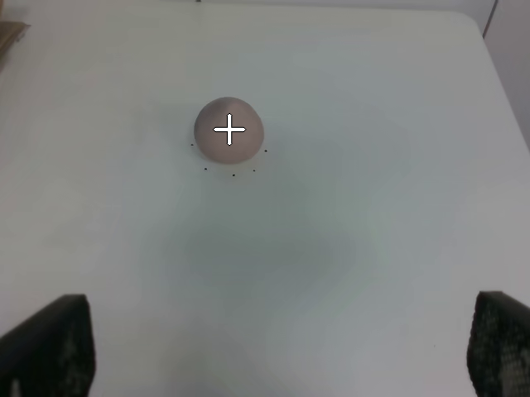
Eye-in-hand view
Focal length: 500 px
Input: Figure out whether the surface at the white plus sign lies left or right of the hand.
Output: left
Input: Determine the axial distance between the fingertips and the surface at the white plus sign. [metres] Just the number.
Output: 0.359
